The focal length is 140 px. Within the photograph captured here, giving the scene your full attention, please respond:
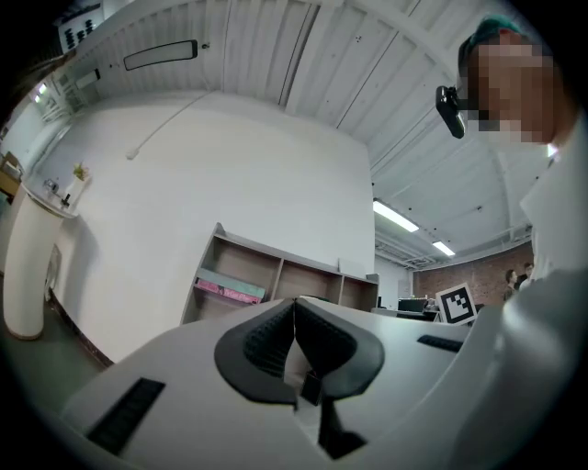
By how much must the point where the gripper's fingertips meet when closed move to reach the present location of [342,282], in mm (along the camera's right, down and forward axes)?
(220, 179, 514)

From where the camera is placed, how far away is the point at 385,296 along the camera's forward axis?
12.997ft

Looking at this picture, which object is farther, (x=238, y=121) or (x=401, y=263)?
(x=401, y=263)

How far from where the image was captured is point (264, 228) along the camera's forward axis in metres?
0.74

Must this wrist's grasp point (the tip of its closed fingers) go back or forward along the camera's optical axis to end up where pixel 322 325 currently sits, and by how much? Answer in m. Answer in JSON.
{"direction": "back", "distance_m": 0.034}

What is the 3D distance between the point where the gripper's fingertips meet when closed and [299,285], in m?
0.62

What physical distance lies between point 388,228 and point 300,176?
120.20 inches

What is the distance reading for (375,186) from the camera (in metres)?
2.09

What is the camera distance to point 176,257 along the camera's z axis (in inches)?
21.96

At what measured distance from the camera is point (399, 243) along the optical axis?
325.0 centimetres

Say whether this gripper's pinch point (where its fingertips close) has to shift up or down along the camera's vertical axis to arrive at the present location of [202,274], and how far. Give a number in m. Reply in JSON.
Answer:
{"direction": "down", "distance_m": 0.096}

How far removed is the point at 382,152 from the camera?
4.997 ft

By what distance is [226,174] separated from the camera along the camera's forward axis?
2.556ft

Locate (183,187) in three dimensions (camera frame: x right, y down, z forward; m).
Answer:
(-0.659, -0.274, 0.670)

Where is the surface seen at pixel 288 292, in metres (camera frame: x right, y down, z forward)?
(-0.029, 0.297, 0.669)

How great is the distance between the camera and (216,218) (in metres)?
0.68

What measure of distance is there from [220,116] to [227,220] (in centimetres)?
109.0

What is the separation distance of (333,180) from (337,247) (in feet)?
1.77

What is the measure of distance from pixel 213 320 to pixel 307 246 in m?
0.72

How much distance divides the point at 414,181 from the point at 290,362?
2.62 metres

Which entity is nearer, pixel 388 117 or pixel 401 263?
pixel 388 117

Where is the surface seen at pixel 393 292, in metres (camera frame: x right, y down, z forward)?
(3.533, 2.098, 4.117)

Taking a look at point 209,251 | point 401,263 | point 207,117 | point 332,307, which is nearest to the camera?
point 332,307

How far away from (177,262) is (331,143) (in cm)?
155.6

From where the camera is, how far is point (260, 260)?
0.68 metres

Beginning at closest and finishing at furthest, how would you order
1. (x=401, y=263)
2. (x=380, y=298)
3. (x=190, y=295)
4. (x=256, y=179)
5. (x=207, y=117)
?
(x=190, y=295) → (x=256, y=179) → (x=207, y=117) → (x=380, y=298) → (x=401, y=263)

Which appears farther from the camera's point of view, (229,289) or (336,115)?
(336,115)
